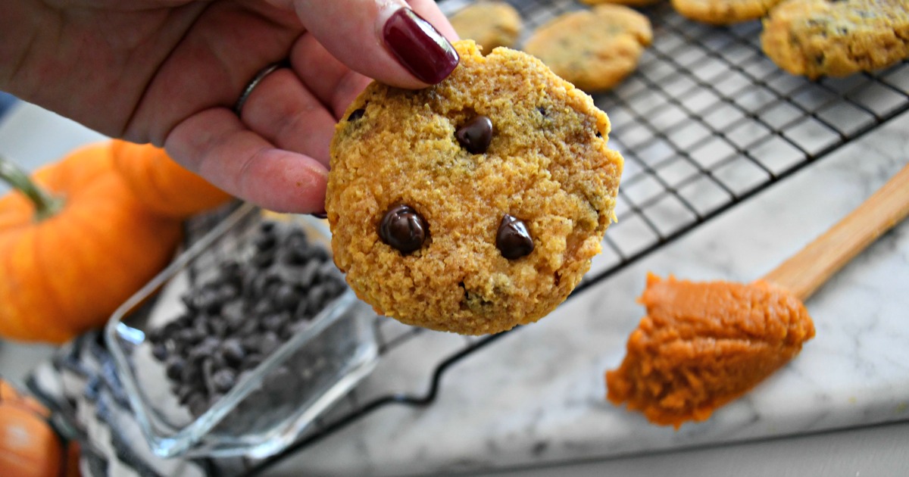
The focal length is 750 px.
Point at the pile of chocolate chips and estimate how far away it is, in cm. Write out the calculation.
Pixel: (244, 313)
Opposite edges: (171, 383), (320, 245)
Size in the image = sqrt((320 - 171)^2 + (383 - 245)^2) = 203 px
True size ≈ 7.4 cm
Distance from the camera = focal length * true size / size in the image = 750 * 7.4 / 203 = 27.3 cm
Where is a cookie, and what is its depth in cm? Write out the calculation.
Pixel: (470, 192)
Opposite edges: (336, 263), (606, 122)
Size in the image = sqrt((606 - 336)^2 + (263 - 122)^2) = 305 px
True size ≈ 7.7 cm
Distance from the camera = focal length * true size / size in the image = 750 * 7.7 / 305 = 18.9 cm
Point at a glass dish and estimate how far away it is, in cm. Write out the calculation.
Pixel: (254, 387)
Opposite edges: (121, 378), (369, 324)
Size in the image = sqrt((369 - 121)^2 + (378 - 324)^2) = 254 px
True size ≈ 9.1 cm
Distance from the camera = focal length * true size / size in the image = 750 * 9.1 / 254 = 26.9 cm
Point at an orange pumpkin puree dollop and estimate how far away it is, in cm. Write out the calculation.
Pixel: (705, 346)
Opposite edges: (607, 390), (801, 304)
Size in the image = sqrt((801 - 607)^2 + (390 - 304)^2) = 212 px
True size ≈ 6.6 cm
Distance from the camera = focal length * true size / size in the image = 750 * 6.6 / 212 = 23.3 cm
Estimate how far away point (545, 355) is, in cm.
26.7
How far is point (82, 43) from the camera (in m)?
0.24
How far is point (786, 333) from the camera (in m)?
0.23
